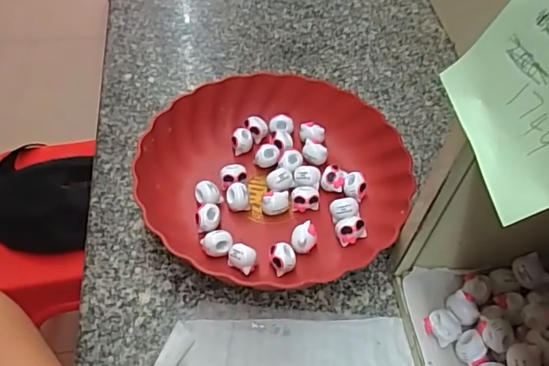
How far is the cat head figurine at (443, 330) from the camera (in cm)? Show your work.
Opposite edges: (429, 313), (457, 340)
True span ≈ 2.9 cm
Span in pixels = √((457 − 429)² + (340 − 313)²) = 39 px
Focal length ≈ 490 px
Depth = focal length × true span ÷ span in pixels = 490 × 2.9 ÷ 39 = 36.4 cm
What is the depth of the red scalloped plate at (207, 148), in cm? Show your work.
Opposite edges: (132, 182), (415, 182)
True span ≈ 26.5 cm
Span in pixels = 415 − 132 = 283 px
Depth = focal length × true span ÷ span in pixels = 490 × 26.5 ÷ 283 = 45.9 cm
